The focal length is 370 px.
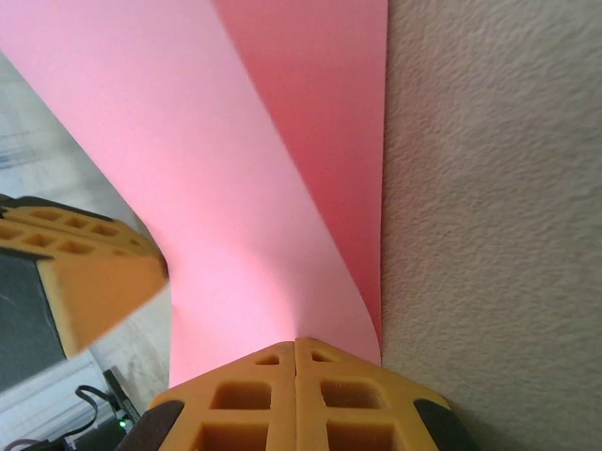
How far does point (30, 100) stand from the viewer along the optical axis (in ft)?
0.787

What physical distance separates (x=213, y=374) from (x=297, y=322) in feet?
0.075

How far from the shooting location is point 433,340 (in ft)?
0.198

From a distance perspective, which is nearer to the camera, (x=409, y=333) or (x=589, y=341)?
(x=589, y=341)

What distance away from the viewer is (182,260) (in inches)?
5.14

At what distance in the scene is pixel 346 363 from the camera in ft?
0.252

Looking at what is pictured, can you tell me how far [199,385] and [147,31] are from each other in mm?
76

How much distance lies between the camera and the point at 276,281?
87 millimetres

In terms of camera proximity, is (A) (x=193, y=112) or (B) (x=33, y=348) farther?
(B) (x=33, y=348)

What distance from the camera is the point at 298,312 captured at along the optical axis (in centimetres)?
8.5

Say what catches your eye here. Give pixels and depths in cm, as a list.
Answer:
- table (489,188): 4.5 cm

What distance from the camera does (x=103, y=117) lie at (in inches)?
4.92

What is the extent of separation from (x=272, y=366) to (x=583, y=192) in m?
0.060

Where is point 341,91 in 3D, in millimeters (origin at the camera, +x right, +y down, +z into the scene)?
(6, -19, 53)

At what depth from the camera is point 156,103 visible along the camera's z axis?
3.69 inches

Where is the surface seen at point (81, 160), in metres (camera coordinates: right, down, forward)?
(-0.116, -0.034, 0.196)

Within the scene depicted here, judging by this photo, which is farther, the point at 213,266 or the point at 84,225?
the point at 84,225

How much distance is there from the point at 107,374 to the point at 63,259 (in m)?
0.489
